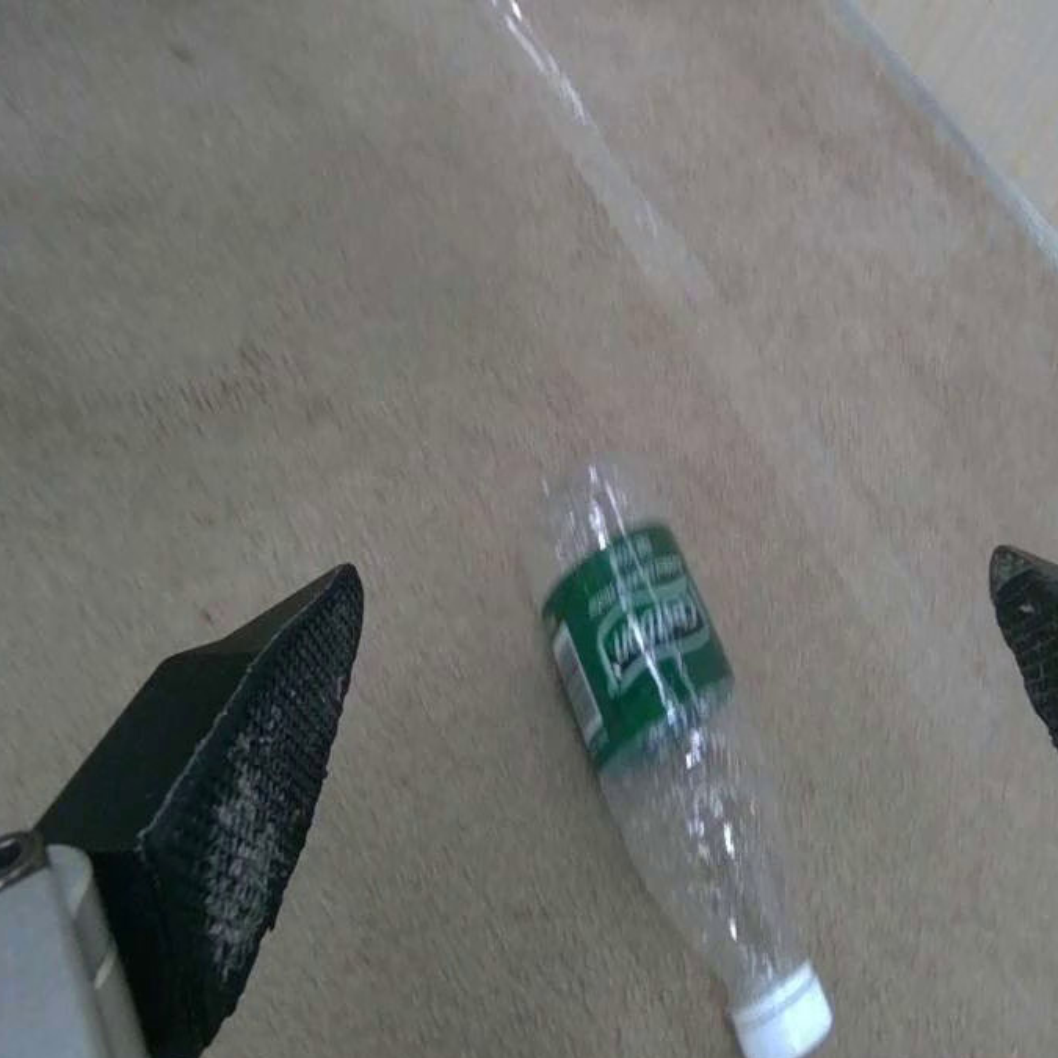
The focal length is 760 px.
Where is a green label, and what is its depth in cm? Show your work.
Position in the image: (638, 652)
Endpoints: (560, 673), (705, 609)
Size in pixels = sqrt((705 - 560)^2 + (673 - 609)^2) = 158 px
True size ≈ 5.5 cm
Distance = focal length * true size / size in pixels = 760 * 5.5 / 158 = 26.5 cm
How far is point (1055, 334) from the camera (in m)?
0.58
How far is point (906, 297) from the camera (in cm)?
52.1
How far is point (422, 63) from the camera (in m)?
0.43
